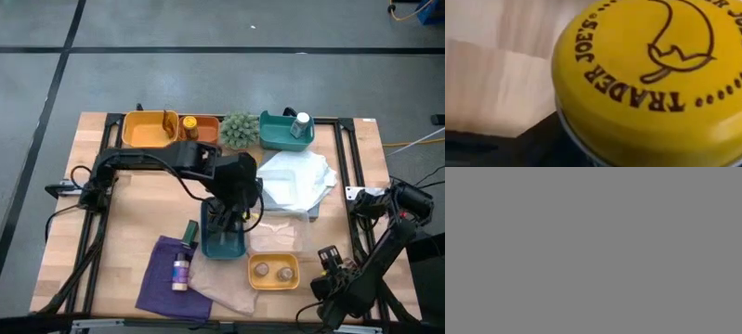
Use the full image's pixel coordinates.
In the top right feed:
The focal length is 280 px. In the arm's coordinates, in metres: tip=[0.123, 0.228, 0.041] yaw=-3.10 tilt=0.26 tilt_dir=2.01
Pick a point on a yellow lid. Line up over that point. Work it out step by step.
Yellow lid: pixel (667, 78)
Going straight down, the gripper lands at: (647, 44)
Gap right in the image ≈ -0.006 m, after correcting for the viewing angle (in raw pixels, the point is right of the landing spot)
Gap up in the image ≈ 0.040 m, after correcting for the viewing angle (in raw pixels, the point is below the landing spot)
Image right, in the arm's axes = (cos(yaw), sin(yaw)) = (cos(-3.10), sin(-3.10)) = (-0.999, -0.042)
Image up, in the arm's axes = (-sin(yaw), cos(yaw)) = (0.042, -0.999)
Move = gap right * image right + gap up * image up = -0.006 * (-0.999, -0.042) + 0.040 * (0.042, -0.999) = (0.008, -0.040) m
Target = tip + move = (0.123, 0.228) + (0.008, -0.040) = (0.131, 0.188) m
Length of the move = sqrt(0.008^2 + (-0.040)^2) = 0.041 m
Lined up to begin with (within 0.02 m)? 0.041 >= 0.02, so no
